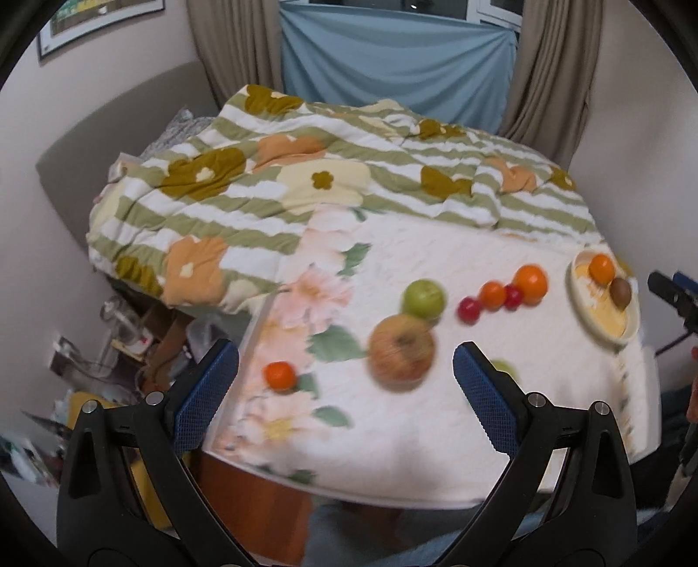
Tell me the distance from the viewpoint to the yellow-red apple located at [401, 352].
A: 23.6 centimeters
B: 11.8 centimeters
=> A
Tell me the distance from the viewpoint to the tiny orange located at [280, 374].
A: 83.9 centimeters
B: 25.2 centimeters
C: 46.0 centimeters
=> B
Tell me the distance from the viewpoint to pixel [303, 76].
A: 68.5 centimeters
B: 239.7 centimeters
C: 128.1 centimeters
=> C
